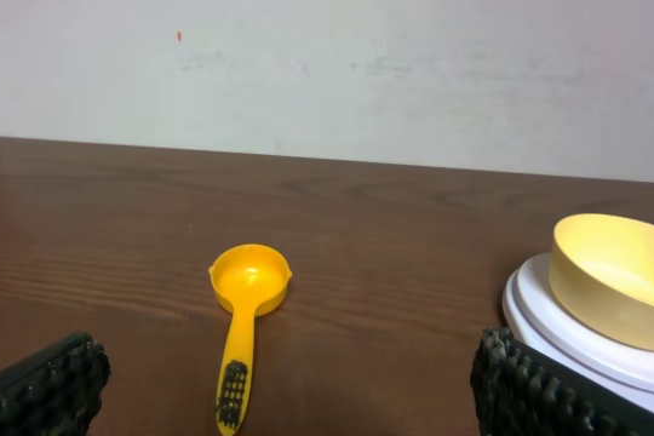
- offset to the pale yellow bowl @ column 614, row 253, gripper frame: 26.6 centimetres to the right; 9.6 centimetres down; 20.7 centimetres forward.
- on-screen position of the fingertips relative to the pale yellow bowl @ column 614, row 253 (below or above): Below.
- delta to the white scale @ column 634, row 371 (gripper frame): 22.0 centimetres to the right; 12.7 centimetres down; 11.2 centimetres forward.
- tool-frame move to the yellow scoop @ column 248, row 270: 4.0 centimetres to the left; 12.4 centimetres down; 22.4 centimetres forward.
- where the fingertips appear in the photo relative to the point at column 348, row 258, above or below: Below.
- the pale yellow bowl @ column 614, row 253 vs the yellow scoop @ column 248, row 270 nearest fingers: The yellow scoop.
